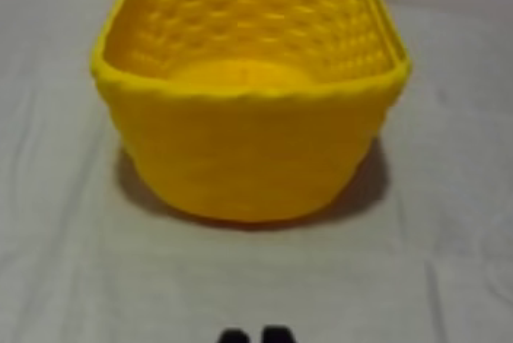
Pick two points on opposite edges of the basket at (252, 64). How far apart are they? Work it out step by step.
Physical span ~ 15.2 cm
Edge pixels: (102, 94), (398, 94)
Span in the image = 398 - 102 = 296 px
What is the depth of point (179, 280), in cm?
30.8
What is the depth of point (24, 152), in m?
0.372
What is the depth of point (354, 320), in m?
0.298
